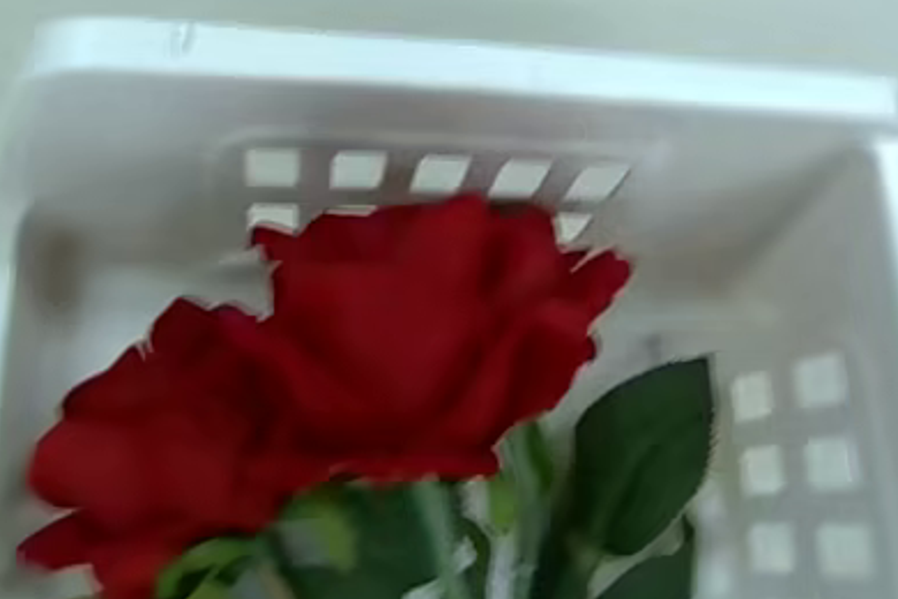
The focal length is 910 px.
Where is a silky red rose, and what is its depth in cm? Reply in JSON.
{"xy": [387, 342], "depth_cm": 21.7}
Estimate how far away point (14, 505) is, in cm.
26.8
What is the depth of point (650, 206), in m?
0.304
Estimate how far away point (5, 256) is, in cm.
27.0
